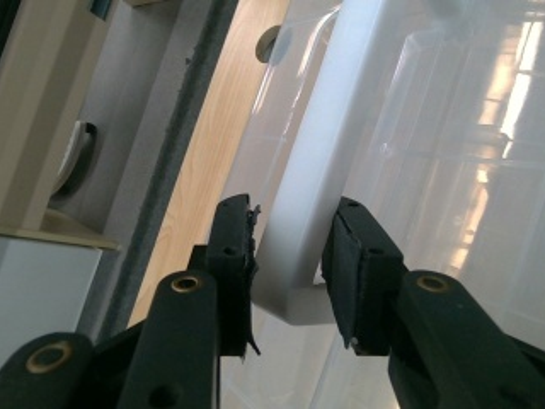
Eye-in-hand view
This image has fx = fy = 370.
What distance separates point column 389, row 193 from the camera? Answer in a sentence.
The z-distance from the camera to point column 389, row 193 is 32.5 cm.
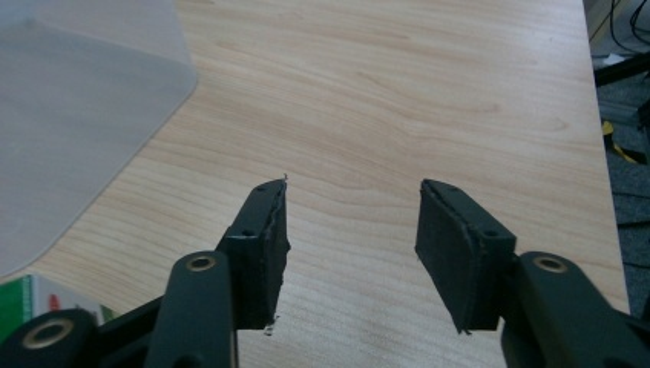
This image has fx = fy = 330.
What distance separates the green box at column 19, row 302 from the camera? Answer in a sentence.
The z-distance from the camera to the green box at column 19, row 302 is 7.5 cm.
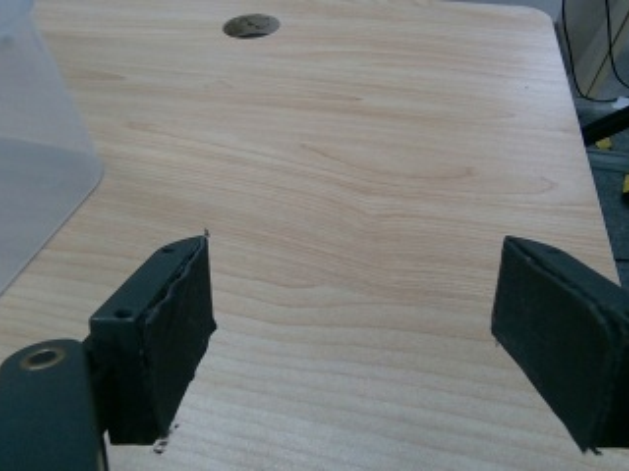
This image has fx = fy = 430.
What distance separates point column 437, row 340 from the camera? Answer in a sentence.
The z-distance from the camera to point column 437, row 340 is 17.0 cm.
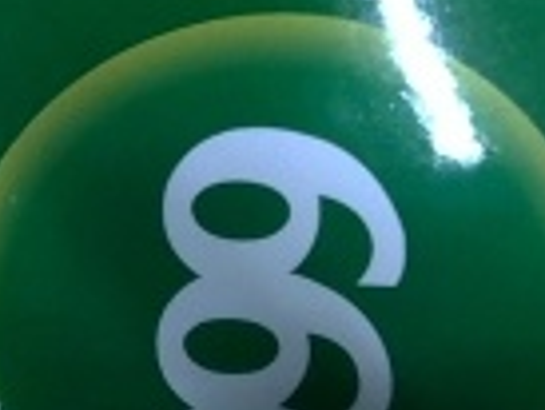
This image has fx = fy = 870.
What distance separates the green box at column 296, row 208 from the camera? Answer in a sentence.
The z-distance from the camera to the green box at column 296, row 208 is 7.2 cm.
